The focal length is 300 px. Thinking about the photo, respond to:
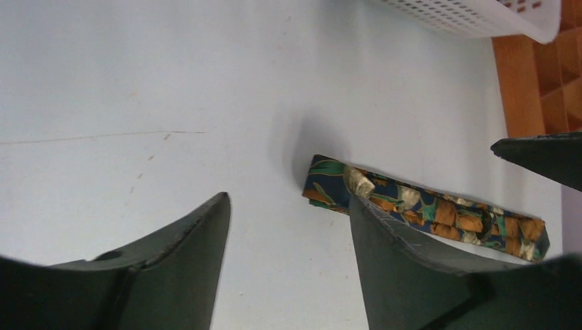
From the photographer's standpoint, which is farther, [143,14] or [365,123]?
[365,123]

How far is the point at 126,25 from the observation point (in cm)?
20.9

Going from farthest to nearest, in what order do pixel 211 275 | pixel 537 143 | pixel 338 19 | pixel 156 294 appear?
pixel 338 19, pixel 537 143, pixel 211 275, pixel 156 294

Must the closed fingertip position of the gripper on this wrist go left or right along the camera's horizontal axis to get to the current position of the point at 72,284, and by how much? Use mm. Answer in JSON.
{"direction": "left", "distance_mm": 32}

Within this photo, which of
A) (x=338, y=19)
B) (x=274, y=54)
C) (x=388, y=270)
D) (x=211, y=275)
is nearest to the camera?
(x=388, y=270)

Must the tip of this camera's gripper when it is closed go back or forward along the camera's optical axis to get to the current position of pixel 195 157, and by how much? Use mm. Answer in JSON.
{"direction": "forward", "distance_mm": 84}

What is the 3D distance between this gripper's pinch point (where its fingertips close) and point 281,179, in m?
0.12

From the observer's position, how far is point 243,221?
0.25 metres

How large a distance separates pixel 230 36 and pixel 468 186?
1.248 ft

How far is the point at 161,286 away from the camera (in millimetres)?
72

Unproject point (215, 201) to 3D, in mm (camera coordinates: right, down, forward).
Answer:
(-34, 15, 129)

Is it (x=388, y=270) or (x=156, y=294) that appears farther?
(x=388, y=270)

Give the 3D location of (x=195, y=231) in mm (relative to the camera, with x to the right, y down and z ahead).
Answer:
(-32, 21, 96)

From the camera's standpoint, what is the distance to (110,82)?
204 mm

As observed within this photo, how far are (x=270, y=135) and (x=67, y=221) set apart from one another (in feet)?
0.53

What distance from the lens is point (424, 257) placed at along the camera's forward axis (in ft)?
0.23

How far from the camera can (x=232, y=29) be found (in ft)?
0.81

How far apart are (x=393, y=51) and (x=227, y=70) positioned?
8.17 inches

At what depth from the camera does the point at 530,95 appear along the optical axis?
17.22 inches

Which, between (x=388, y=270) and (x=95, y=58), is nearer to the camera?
(x=388, y=270)

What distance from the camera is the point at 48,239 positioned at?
0.615 feet

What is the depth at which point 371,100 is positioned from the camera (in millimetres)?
329

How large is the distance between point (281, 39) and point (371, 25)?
120 mm

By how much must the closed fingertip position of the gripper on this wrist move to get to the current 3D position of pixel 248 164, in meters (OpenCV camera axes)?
(-0.036, -0.019, 0.106)

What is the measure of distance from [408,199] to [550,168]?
151mm

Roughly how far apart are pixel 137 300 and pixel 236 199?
190mm

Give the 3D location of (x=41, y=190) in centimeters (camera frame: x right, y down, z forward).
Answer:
(-16.0, 1.5, 18.5)
